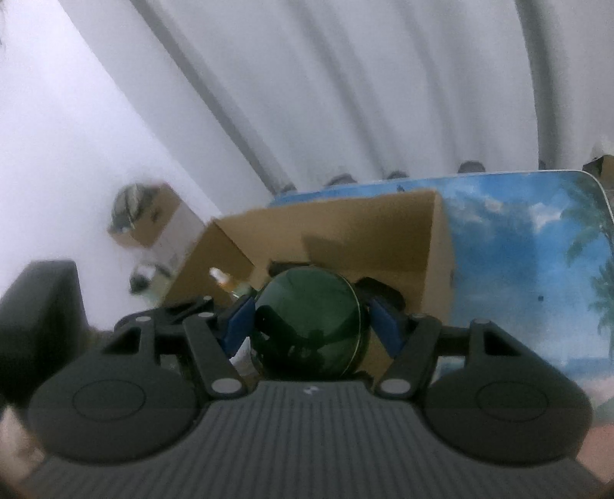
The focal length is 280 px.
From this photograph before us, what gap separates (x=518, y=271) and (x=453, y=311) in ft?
0.289

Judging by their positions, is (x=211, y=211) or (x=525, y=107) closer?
(x=525, y=107)

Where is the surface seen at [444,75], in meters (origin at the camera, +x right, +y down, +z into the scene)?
(0.419, -0.491, 0.699)

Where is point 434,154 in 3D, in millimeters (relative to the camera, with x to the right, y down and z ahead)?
(478, -307, 963)

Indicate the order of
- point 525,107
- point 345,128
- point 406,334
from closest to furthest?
point 406,334, point 525,107, point 345,128

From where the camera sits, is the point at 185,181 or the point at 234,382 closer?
the point at 234,382

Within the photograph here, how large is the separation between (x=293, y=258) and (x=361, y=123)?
2.615 feet

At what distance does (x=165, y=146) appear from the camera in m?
1.033

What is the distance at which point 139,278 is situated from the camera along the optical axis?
1.362 metres

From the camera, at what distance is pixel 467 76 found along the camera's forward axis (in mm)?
654

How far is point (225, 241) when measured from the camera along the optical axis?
0.424 metres

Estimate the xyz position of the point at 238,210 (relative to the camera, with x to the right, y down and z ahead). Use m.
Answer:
(-0.340, -0.125, 1.354)

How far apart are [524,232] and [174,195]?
1.392m

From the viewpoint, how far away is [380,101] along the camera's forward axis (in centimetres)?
89.4

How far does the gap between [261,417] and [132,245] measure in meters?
1.532

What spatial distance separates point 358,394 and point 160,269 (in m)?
1.494

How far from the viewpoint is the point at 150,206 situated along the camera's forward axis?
3.912ft

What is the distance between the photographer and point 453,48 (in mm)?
610

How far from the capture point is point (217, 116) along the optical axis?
1248 millimetres

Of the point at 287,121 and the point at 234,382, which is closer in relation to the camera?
the point at 234,382

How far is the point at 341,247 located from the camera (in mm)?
330

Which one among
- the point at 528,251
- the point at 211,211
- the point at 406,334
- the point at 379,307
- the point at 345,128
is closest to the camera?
the point at 406,334

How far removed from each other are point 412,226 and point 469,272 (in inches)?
3.79
